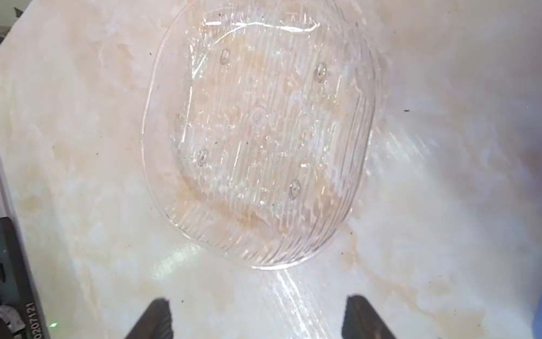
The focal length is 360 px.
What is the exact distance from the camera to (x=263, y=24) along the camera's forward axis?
0.705 feet

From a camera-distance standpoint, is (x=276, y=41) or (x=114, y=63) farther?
(x=114, y=63)

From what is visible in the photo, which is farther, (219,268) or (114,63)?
(114,63)

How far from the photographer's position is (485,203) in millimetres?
170

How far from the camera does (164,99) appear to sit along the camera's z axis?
0.250m

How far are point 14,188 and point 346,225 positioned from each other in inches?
11.94

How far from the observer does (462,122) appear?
0.564 ft

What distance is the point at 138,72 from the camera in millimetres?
260

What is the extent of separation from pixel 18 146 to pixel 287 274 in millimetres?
277

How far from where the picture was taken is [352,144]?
19.5 cm

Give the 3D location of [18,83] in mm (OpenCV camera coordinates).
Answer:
(-240, -77, 327)

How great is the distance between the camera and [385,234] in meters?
0.189

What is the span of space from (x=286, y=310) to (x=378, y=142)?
100 millimetres

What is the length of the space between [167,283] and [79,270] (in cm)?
8.8

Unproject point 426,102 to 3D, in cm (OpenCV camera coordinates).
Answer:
(7.6, -3.2, 17.8)

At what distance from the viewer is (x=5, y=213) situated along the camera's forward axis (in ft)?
1.086

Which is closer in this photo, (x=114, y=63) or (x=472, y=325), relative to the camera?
(x=472, y=325)
